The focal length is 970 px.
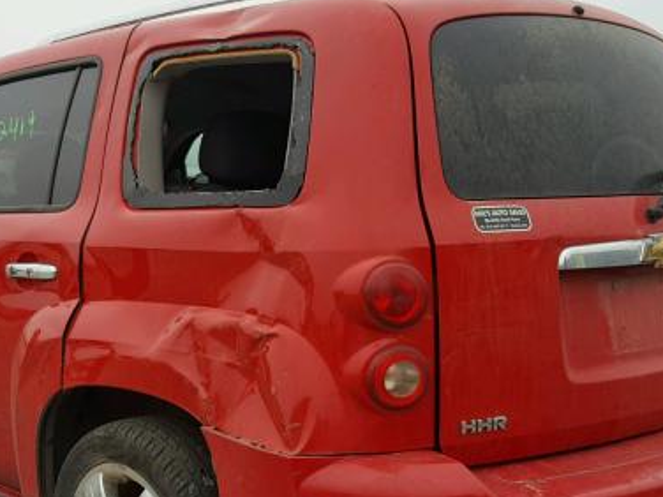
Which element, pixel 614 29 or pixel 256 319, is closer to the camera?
pixel 256 319

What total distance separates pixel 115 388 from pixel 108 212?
484mm

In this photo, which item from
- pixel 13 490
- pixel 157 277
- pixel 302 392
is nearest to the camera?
pixel 302 392

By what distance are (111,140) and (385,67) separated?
0.88 metres

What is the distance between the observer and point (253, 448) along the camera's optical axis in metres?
2.09

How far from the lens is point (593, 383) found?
91.1 inches

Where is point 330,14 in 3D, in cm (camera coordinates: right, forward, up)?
(0, 235, 55)

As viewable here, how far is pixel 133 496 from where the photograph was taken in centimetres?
260

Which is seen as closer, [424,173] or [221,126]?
[424,173]

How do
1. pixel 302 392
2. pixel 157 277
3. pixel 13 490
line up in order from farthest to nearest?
1. pixel 13 490
2. pixel 157 277
3. pixel 302 392

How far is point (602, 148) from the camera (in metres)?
2.48

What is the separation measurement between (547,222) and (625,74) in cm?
59

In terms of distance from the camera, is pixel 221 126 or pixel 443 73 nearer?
pixel 443 73

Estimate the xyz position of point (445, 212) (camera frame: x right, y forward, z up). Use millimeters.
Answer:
(251, 2181, 79)

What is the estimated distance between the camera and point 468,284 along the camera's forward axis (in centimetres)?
216

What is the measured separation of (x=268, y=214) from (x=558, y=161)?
28.3 inches

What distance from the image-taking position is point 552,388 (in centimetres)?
225

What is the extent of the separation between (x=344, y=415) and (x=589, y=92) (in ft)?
3.51

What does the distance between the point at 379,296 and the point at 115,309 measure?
2.66ft

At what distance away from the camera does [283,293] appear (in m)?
2.14

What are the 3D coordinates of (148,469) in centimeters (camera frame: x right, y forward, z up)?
(-46, 237, -55)

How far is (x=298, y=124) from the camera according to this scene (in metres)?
2.28

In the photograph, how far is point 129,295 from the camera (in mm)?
2503
